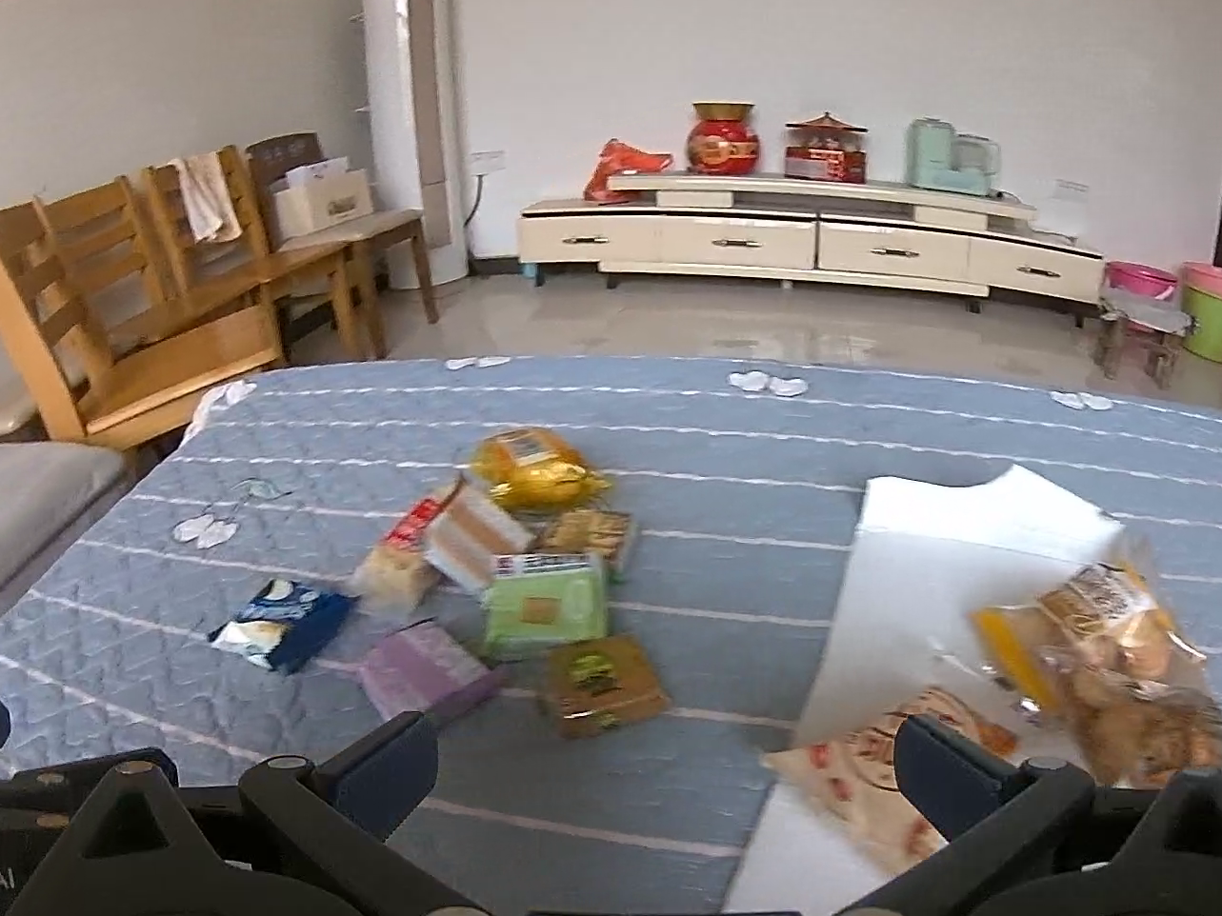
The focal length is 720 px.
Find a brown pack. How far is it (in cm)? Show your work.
Position in the image: (605, 687)
Edge pixels: (542, 701), (655, 669)
Apparent span = √((655 − 542)² + (701 − 669)²) = 117 px
True span ≈ 4.7 cm
Distance = focal length × true span / apparent span = 720 × 4.7 / 117 = 28.9 cm
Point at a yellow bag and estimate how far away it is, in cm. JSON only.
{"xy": [530, 467], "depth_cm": 38.7}
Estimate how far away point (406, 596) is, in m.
0.334
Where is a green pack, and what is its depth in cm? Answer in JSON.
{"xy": [545, 606], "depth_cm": 31.1}
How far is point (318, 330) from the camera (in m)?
2.311
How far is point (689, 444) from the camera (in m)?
0.461
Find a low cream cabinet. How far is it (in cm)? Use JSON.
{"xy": [805, 242], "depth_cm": 244.4}
